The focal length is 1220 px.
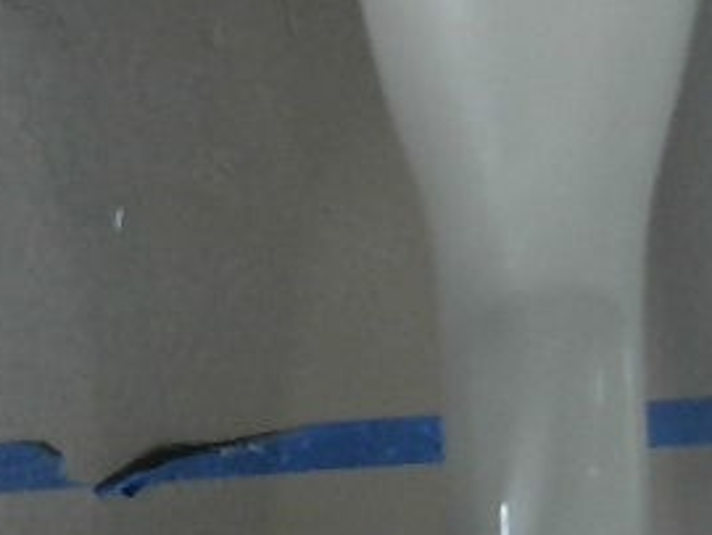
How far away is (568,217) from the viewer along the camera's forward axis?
0.407 feet

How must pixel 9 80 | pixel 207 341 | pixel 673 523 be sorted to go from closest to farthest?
pixel 9 80 < pixel 207 341 < pixel 673 523

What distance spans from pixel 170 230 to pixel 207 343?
0.069ft

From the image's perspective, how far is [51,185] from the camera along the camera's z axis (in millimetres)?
183

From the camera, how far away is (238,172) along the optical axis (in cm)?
18.4

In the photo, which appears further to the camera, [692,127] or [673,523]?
[673,523]

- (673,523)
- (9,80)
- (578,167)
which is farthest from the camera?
(673,523)

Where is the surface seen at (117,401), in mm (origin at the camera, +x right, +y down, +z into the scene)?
(-38, 21, 202)

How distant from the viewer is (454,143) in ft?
0.407

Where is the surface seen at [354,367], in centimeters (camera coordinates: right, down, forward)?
(0.0, 1.6, 20.2)

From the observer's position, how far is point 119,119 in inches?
7.03

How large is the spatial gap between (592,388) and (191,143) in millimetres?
79

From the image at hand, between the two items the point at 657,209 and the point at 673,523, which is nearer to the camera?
the point at 657,209

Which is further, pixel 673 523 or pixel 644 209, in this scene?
pixel 673 523

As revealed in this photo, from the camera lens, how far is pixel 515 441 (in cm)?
12.9

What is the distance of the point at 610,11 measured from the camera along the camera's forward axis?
118 mm

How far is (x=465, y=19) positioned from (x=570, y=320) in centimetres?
3.3

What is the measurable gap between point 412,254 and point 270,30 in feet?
0.140

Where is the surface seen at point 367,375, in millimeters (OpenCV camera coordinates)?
(2, 18, 203)

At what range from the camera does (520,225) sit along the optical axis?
124 millimetres

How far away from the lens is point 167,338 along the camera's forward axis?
19.7 cm

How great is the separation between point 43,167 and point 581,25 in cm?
9.3
